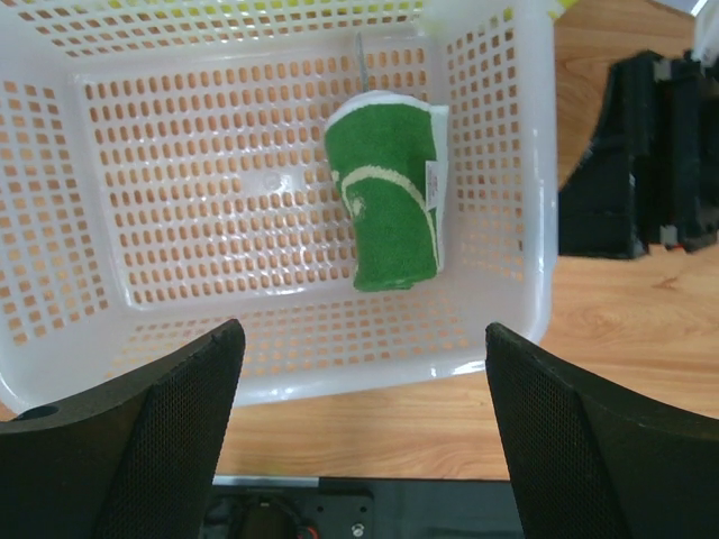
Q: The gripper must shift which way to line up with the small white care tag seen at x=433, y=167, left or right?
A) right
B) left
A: A
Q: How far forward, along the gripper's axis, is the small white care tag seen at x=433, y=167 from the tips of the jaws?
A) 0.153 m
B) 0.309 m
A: A
